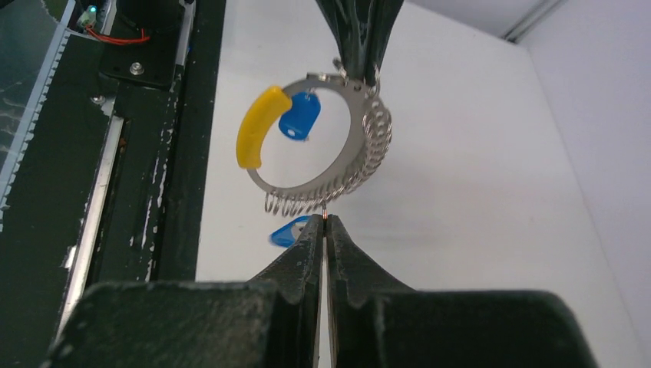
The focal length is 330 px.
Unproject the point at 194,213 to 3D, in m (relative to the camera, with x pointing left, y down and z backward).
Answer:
(0.141, 0.031, -0.347)

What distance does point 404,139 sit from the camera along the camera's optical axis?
1.668 feet

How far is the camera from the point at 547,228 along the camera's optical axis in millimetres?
566

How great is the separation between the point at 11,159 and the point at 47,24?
162 millimetres

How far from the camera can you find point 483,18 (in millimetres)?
792

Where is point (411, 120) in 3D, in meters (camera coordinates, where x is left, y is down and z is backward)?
(-0.133, -0.102, -0.530)

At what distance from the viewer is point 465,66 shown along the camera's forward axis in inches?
25.94

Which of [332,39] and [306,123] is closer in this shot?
[306,123]

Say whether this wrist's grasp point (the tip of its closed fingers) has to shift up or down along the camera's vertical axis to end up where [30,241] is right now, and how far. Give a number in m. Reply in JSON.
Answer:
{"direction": "down", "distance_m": 0.031}

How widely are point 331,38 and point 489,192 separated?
359 mm

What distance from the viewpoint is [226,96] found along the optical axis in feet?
1.35

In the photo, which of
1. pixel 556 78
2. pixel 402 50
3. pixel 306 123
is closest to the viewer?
pixel 306 123

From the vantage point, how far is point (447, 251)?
0.46 meters

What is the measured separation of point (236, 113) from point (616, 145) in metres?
0.68

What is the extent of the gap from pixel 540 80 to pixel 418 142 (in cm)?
46.1

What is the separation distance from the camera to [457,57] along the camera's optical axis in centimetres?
65.9

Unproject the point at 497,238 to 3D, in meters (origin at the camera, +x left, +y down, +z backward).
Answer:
(-0.260, 0.084, -0.507)

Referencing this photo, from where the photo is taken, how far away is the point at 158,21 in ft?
1.24

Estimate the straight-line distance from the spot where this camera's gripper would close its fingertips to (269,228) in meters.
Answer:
0.23

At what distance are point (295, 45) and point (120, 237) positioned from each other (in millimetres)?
349

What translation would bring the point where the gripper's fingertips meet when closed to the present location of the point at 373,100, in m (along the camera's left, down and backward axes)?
(-0.027, -0.064, -0.036)

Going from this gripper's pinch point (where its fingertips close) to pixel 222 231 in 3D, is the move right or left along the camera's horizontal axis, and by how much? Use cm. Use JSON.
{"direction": "left", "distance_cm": 11.0}

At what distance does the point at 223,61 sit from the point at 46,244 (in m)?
0.28

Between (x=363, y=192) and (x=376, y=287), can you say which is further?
(x=363, y=192)

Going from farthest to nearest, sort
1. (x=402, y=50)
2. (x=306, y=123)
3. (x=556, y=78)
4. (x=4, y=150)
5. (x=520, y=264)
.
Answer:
1. (x=556, y=78)
2. (x=402, y=50)
3. (x=520, y=264)
4. (x=4, y=150)
5. (x=306, y=123)

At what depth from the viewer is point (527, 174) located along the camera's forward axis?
0.60 m

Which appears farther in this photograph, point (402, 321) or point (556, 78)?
point (556, 78)
